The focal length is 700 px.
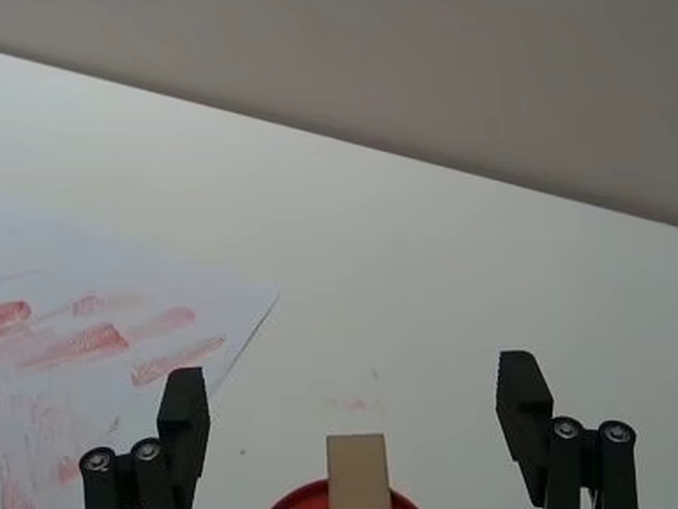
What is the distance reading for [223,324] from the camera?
1.024ft

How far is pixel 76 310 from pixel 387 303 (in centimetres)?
14.1

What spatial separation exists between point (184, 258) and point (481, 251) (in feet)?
0.492

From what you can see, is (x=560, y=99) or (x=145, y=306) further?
(x=560, y=99)

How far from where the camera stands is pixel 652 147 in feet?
1.290

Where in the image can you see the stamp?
[361, 479]

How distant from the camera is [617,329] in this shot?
1.064 ft

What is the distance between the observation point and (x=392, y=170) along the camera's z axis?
0.409 metres

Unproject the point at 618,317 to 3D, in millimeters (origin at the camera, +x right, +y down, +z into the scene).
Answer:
(132, 29, 330)

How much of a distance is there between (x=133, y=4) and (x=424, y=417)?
33.9 centimetres

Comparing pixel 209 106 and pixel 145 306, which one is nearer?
pixel 145 306

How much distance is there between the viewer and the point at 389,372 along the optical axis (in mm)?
298

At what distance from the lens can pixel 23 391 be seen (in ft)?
0.911

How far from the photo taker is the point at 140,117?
44.1 cm

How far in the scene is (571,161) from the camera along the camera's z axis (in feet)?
1.357

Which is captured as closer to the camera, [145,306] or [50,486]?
[50,486]

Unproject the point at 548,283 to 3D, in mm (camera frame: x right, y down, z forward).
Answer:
(103, 14, 343)

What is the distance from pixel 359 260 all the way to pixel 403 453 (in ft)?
0.357
